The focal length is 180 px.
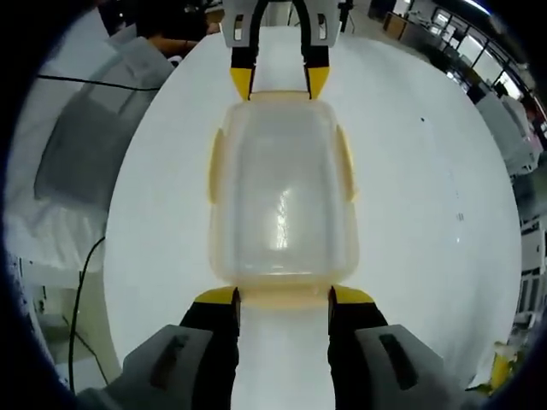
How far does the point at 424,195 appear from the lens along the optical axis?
208 millimetres

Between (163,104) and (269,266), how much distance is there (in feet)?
1.201

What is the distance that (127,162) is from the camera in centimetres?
22.8

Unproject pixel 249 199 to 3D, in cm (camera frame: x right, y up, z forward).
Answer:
(-3.4, 1.0, 19.9)

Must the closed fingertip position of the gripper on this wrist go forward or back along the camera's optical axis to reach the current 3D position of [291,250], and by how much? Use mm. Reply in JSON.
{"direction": "forward", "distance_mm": 50}

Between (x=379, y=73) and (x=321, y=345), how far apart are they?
1.802 ft

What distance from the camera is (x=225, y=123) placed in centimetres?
24.2

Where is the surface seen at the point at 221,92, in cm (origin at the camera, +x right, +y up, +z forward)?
(-10.6, 20.9, 26.7)

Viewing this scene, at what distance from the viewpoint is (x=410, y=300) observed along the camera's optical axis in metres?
0.167

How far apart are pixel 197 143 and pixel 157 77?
0.313m

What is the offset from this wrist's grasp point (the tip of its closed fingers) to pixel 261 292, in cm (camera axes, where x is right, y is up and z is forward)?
(-2.4, -0.2, -1.4)

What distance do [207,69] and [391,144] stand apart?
16.23 inches

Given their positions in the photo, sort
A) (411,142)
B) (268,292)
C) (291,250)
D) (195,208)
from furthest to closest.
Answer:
(411,142) → (195,208) → (291,250) → (268,292)

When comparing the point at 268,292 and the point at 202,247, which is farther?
the point at 202,247

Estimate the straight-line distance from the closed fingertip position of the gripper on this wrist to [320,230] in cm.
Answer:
7.2

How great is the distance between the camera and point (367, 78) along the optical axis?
0.946 ft

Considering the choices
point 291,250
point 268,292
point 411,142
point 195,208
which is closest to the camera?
point 268,292

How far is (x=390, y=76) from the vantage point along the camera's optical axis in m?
0.302

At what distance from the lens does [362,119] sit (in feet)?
0.805

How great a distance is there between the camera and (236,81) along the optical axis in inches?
5.44

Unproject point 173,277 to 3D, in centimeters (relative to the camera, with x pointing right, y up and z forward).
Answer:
(-12.8, -8.3, 17.9)

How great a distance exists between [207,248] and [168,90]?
0.366m

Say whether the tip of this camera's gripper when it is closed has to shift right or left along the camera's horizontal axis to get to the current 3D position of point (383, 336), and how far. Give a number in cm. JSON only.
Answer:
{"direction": "right", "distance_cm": 2.9}

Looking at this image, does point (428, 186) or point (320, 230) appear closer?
point (320, 230)

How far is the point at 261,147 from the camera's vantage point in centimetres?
21.8

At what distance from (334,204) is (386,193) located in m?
0.081

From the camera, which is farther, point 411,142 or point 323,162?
point 411,142
